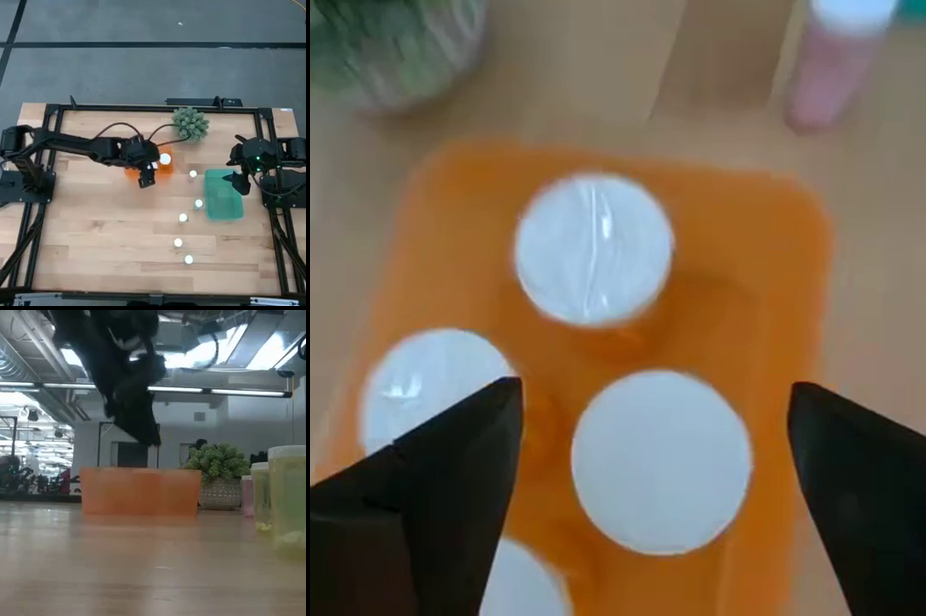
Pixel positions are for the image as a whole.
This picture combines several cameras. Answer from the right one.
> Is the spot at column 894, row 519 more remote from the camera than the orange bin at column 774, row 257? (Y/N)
N
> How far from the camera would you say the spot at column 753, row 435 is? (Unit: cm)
20.1 cm
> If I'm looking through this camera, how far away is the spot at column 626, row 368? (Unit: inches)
8.4 in
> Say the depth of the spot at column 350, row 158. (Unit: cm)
26.0 cm
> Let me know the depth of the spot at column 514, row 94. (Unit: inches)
10.2 in
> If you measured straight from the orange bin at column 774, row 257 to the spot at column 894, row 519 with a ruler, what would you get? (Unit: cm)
12.6 cm
